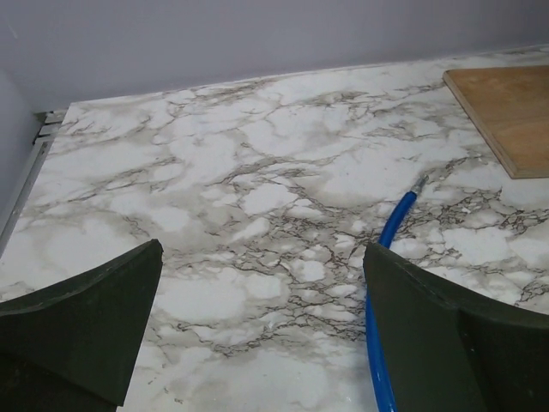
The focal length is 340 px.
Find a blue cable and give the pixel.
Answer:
(392, 226)

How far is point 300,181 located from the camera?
373 millimetres

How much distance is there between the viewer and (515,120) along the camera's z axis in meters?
0.41

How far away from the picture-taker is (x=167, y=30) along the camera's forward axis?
0.46 m

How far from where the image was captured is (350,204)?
34.8cm

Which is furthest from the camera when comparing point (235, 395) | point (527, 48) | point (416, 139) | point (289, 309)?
point (527, 48)

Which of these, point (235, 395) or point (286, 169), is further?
point (286, 169)

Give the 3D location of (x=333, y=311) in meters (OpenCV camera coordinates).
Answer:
(0.046, 0.082, 0.274)

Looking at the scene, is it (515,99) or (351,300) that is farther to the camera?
(515,99)

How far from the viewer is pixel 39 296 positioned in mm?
86

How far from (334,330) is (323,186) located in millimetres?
159

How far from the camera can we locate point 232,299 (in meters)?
0.28

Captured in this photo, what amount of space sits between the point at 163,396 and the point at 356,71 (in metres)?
0.50

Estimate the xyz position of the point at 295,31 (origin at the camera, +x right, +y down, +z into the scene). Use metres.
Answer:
(0.028, -0.264, 0.493)

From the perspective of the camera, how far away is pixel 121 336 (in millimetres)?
111

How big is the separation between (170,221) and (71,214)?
0.361ft

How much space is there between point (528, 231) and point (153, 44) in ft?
1.68

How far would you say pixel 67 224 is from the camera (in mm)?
346
